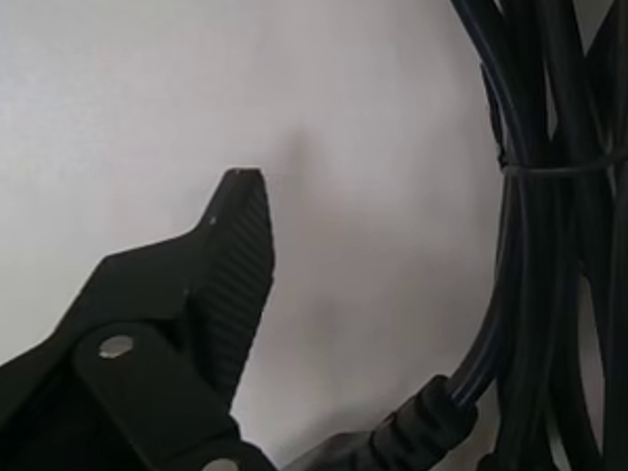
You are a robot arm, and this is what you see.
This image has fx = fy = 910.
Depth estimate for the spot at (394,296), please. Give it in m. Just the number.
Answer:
0.184
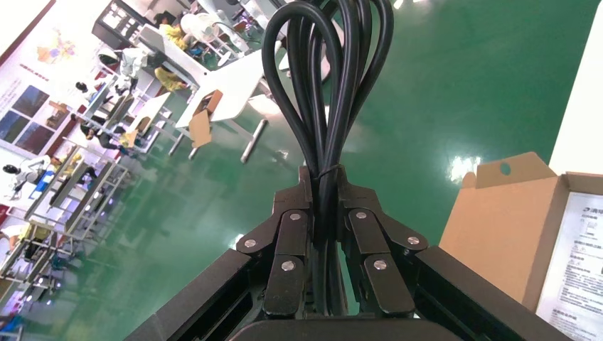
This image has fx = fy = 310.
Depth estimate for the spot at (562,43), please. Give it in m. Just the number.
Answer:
0.627
